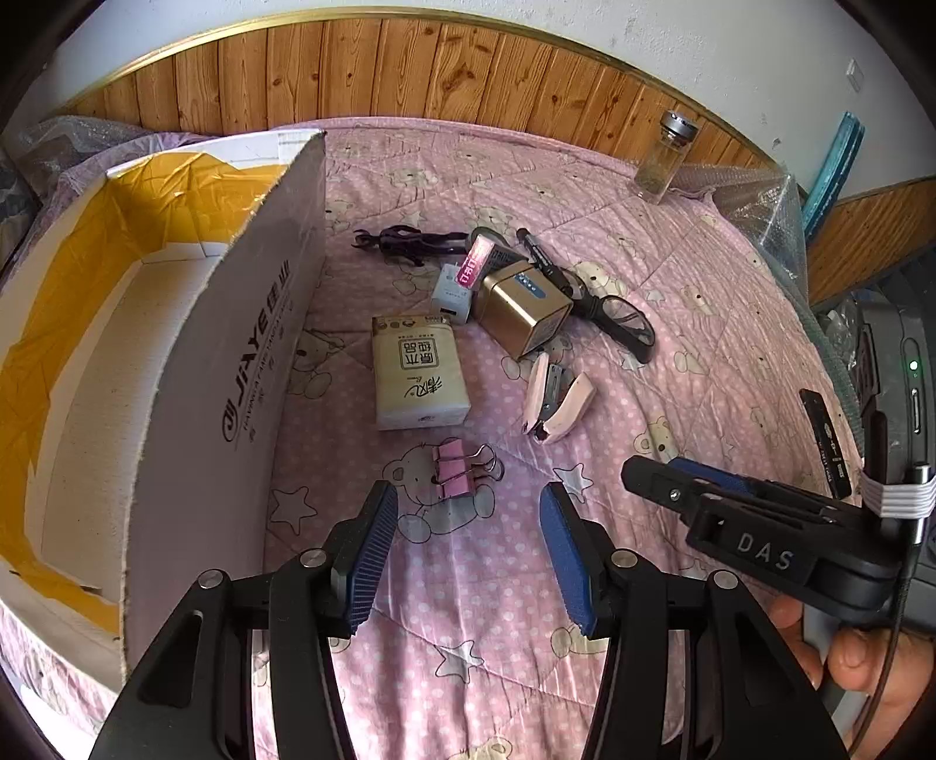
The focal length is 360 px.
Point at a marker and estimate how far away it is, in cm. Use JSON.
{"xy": [542, 255], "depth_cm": 30.4}
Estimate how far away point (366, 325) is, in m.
0.253
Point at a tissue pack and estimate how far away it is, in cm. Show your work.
Pixel: (419, 375)
Edge pixels: (374, 374), (461, 367)
Apparent size = √((461 - 374)² + (374 - 367)²) = 87 px
Actual size ≈ 5.3 cm
Depth = focal length · actual size / apparent size = 360 · 5.3 / 87 = 21.9 cm
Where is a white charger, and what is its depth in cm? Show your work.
Pixel: (454, 299)
Edge pixels: (434, 288), (472, 298)
Apparent size = √((472 - 434)² + (298 - 288)²) = 39 px
Actual size ≈ 3.0 cm
Depth = focal length · actual size / apparent size = 360 · 3.0 / 39 = 27.7 cm
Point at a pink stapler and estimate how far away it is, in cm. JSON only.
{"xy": [556, 398], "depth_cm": 23.2}
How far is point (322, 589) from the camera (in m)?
0.070
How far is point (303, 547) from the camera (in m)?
0.169
